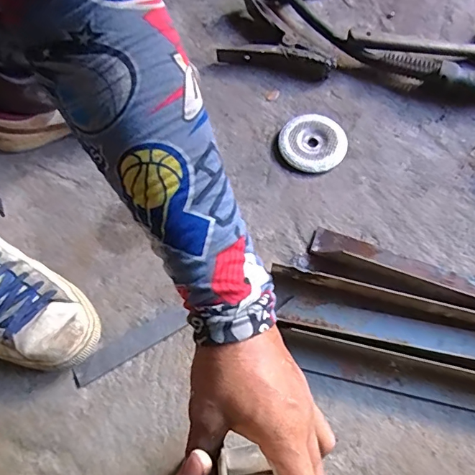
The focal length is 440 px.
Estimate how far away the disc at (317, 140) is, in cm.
60.1
